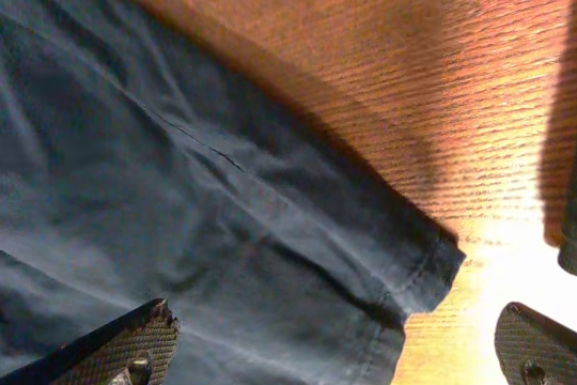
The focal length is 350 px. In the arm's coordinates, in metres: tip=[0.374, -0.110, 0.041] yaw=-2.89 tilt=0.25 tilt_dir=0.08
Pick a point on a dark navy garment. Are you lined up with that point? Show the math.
Dark navy garment: at (178, 199)
Where the gripper would land: (357, 255)
Gap right in the picture: about -0.078 m
Gap up in the picture: about 0.010 m
Picture right, in the arm's axes = (cos(yaw), sin(yaw)) = (cos(-2.89), sin(-2.89)) = (-0.969, -0.249)
Picture up, in the arm's axes = (-sin(yaw), cos(yaw)) = (0.249, -0.969)
Move = gap right * picture right + gap up * picture up = -0.078 * (-0.969, -0.249) + 0.010 * (0.249, -0.969) = (0.078, 0.010) m
Goal = tip + move = (0.374, -0.110) + (0.078, 0.010) = (0.452, -0.100) m
Distance to move = sqrt(0.078^2 + 0.010^2) = 0.079 m
Lined up (within 0.02 m)? 0.079 >= 0.02, so no
